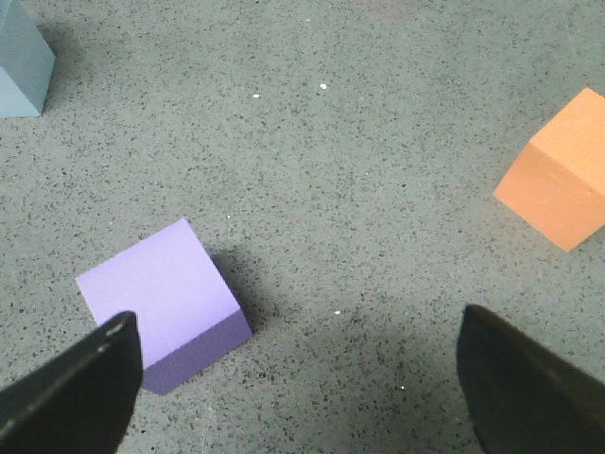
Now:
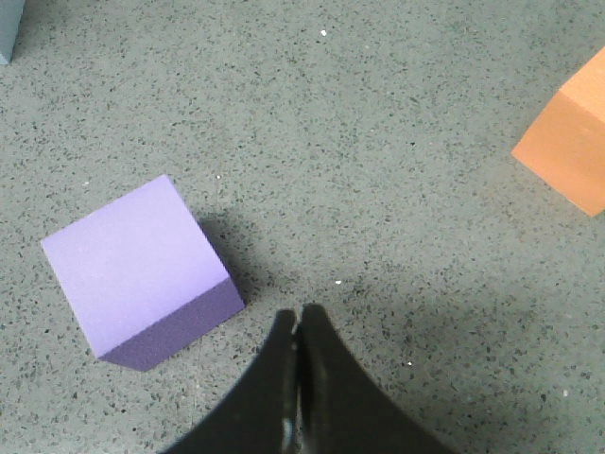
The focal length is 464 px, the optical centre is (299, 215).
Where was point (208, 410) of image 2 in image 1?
[219, 430]
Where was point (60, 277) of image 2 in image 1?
[93, 309]
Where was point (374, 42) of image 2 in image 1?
[368, 94]
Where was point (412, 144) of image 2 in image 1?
[403, 186]
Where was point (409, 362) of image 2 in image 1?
[402, 386]
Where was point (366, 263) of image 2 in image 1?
[362, 295]
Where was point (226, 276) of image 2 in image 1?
[237, 308]
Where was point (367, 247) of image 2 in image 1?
[363, 280]
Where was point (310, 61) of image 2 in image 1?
[311, 111]
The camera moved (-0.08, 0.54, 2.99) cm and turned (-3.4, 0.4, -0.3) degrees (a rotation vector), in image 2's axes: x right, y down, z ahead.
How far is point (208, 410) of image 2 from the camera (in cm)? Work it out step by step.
In image 1: (219, 430)
Lens distortion: small
Corrected for the turn = (219, 430) rotated by (3.4, -0.4, 0.3) degrees = (217, 397)
Disparity in y = 397 - 410 = -13 px
Pixels from centre = 397 - 215 = 182 px
Depth = (focal length × move down - pixels from centre × move ahead) / disparity = (464 × 0.54 - 182 × 2.99) / (-13) = (250.56 - 544.18) / (-13) = -293.62 / (-13) = 22.6 cm
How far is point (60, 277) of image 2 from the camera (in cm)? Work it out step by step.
In image 1: (93, 309)
Lens distortion: small
Corrected for the turn = (93, 309) rotated by (3.4, -0.4, 0.3) degrees = (91, 280)
Disparity in x = 91 - 60 = 31 px
Pixels from centre = 91 - 299 = -208 px
Depth = (focal length × move right - pixels from centre × move ahead) / disparity = (464 × (-0.08) - (-208) × 2.99) / 31 = (-37.12 - (-621.92)) / 31 = 584.8 / 31 = 18.9 cm
